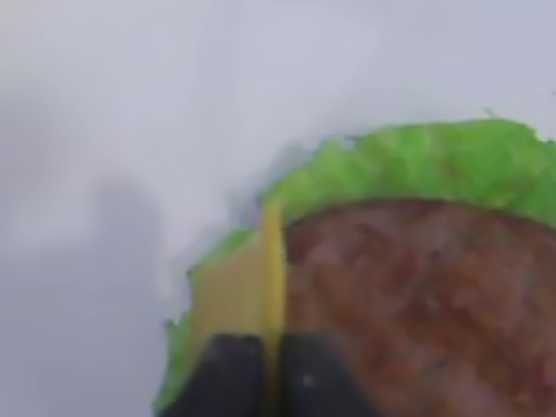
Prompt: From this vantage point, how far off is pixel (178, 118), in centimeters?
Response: 25.7

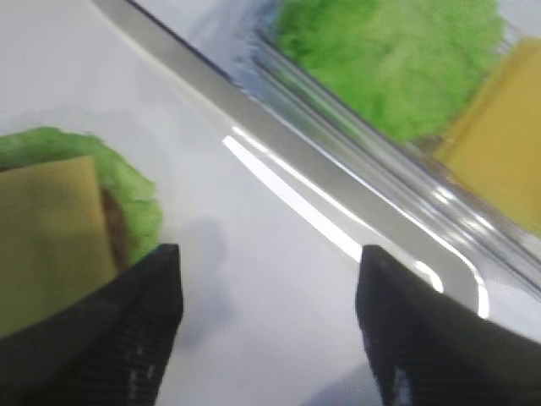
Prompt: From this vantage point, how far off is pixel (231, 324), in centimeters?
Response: 21.6

